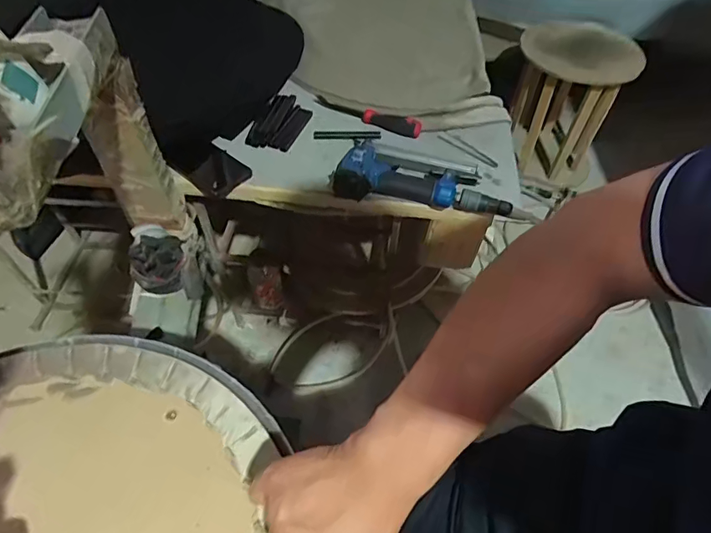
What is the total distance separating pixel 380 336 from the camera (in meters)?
1.071

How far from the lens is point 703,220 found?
26.2cm

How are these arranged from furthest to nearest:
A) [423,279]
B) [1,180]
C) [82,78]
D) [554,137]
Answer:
[554,137] > [423,279] > [82,78] > [1,180]

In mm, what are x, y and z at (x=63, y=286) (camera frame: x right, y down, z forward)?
(-763, 53, 1242)

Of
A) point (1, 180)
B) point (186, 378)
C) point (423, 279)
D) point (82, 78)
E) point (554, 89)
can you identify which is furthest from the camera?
point (554, 89)

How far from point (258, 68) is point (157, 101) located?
1.301 feet

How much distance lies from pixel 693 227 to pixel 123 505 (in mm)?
476

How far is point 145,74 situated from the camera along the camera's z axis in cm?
129.8

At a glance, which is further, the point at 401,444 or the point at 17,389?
the point at 17,389

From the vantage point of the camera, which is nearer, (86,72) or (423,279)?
(86,72)

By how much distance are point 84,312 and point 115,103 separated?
0.786m

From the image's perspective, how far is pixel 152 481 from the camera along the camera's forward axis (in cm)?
42.5

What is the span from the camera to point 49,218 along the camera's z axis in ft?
4.193

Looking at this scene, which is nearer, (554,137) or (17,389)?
(17,389)

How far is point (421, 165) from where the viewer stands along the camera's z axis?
0.736 meters

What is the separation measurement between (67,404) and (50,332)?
0.799 meters

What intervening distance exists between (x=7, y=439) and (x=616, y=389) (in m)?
1.053

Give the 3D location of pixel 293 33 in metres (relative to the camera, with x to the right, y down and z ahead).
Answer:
(-0.133, -0.497, 1.016)

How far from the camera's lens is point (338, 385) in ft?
3.393

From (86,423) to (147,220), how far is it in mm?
314

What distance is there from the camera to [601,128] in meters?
1.153

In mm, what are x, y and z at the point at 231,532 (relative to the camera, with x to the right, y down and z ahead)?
(-103, 221, 395)

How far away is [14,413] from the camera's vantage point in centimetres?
45.0
